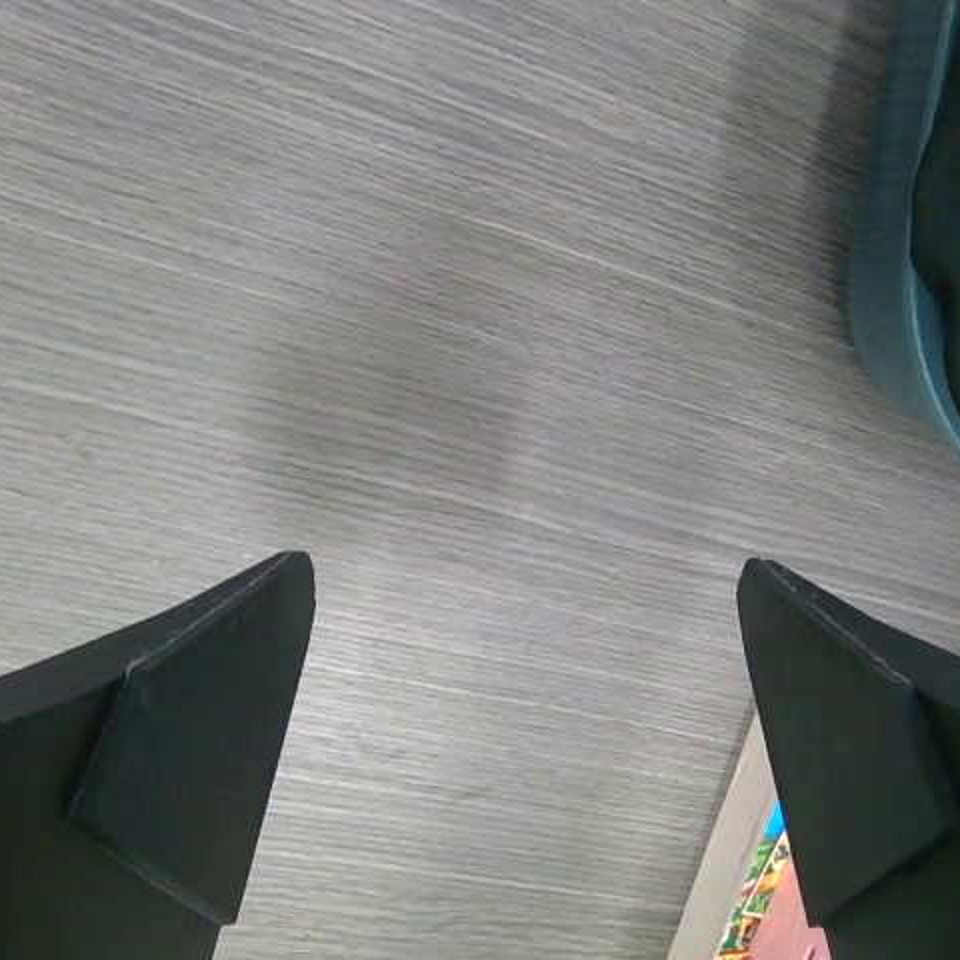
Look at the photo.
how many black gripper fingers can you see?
two
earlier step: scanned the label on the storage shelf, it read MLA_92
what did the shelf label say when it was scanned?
the shelf label read MLA_92.
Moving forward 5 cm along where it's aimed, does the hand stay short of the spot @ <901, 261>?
Yes.
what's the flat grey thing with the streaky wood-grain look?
a tabletop or similar flat surface
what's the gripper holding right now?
nothing, it's empty
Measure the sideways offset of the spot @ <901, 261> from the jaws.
Right by 9.9 cm.
